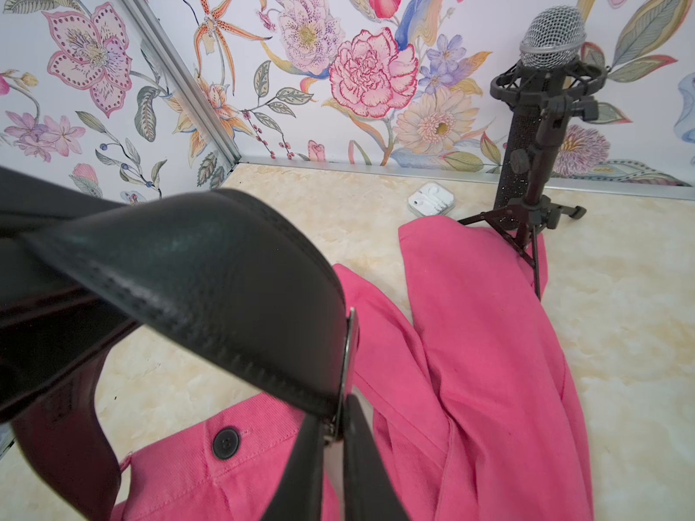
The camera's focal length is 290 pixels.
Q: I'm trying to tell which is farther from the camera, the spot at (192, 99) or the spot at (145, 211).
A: The spot at (192, 99).
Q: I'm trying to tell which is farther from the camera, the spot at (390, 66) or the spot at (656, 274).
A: The spot at (390, 66).
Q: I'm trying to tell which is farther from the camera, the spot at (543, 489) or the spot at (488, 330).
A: The spot at (488, 330).
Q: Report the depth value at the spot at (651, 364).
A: 30.3 cm.
